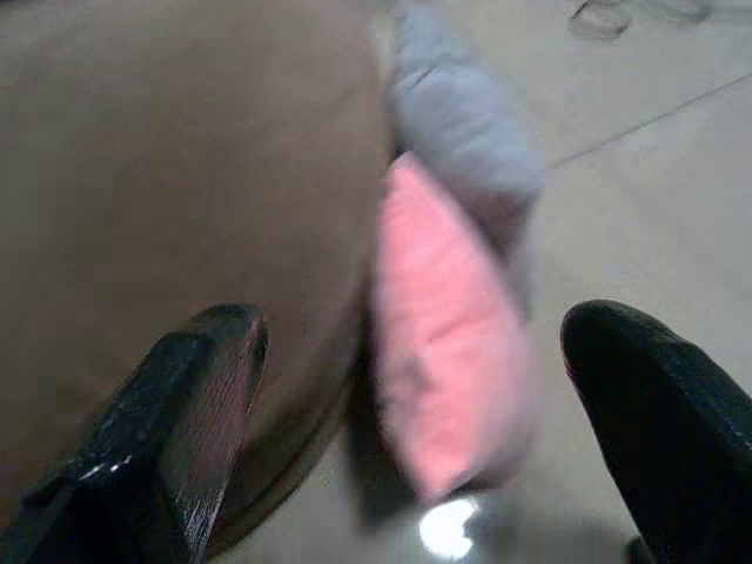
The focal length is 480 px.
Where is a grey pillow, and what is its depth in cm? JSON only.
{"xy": [455, 120], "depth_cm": 44.0}
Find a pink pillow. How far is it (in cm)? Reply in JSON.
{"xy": [452, 347], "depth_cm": 35.7}
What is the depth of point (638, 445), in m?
0.077
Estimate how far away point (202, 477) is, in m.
0.071
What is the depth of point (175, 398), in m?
0.063
